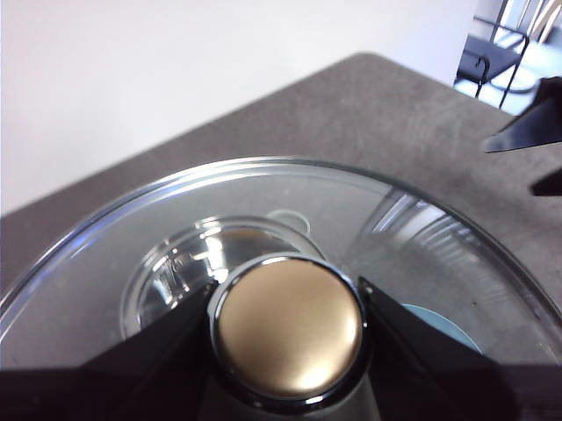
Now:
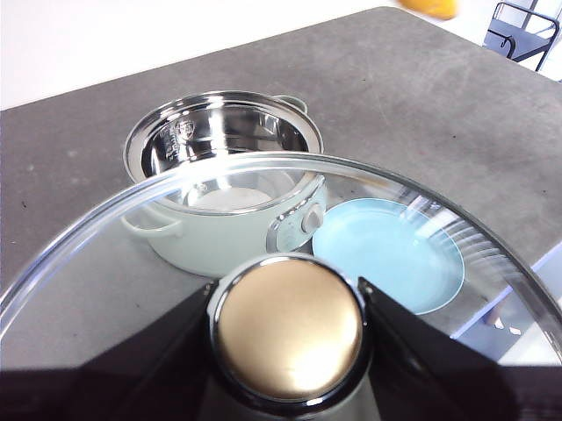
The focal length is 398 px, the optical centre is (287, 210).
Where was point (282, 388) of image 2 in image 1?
moved
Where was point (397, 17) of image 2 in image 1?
[377, 66]
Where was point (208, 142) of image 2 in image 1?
[206, 267]
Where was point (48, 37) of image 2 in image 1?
[17, 149]
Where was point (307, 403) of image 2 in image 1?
moved
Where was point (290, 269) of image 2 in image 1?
moved
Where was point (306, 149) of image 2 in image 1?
hidden
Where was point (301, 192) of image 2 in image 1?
hidden
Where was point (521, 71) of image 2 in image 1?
[510, 120]
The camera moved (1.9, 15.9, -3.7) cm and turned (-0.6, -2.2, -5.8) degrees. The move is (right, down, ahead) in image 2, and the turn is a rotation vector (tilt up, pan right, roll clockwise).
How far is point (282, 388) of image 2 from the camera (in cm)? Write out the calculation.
Same point in image 1: it moved, so can't triangulate
Depth by eye: about 8.9 cm
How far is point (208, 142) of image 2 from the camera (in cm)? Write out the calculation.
Same point in image 1: (206, 267)
Lens distortion: small
Without the rotation = (206, 267) rotated by (0.6, 2.2, 5.8) degrees = (217, 255)
Disparity in y = 255 - 142 = 113 px
Pixels from centre = 255 - 210 = 45 px
Depth = (focal length * move down - pixels from centre * move ahead) / disparity = (398 * 15.9 - 45 * (-3.7)) / 113 = (6328.2 - (-166.5)) / 113 = 6494.7 / 113 = 57.5 cm
